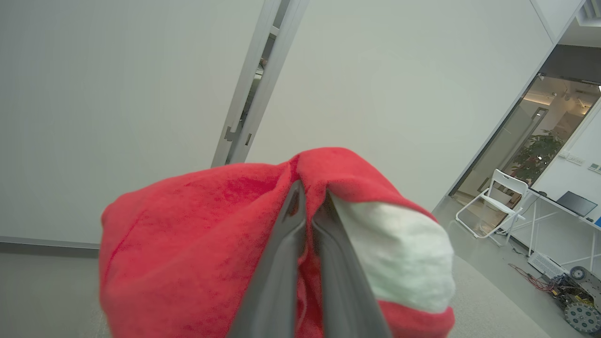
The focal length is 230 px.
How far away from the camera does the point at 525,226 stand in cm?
275.9

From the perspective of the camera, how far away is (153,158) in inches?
22.52

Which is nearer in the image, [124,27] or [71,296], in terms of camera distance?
[124,27]

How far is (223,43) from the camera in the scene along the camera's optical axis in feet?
1.649

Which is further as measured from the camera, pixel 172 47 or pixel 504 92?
pixel 504 92

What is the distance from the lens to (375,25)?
593 millimetres

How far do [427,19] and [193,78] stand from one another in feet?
2.118

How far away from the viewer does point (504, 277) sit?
2.001 m

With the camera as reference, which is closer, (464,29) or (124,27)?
(124,27)

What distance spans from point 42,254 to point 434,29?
4.060 ft

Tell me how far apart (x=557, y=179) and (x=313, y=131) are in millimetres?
3716

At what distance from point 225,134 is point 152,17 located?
284mm

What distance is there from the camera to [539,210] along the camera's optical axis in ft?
8.812

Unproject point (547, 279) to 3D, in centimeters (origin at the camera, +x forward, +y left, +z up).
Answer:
(223.3, -255.4, -114.1)

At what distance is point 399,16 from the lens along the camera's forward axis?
1.974 feet

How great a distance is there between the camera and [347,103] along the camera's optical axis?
2.243 feet

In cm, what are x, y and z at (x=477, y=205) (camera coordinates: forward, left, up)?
(330.9, -259.0, -53.4)
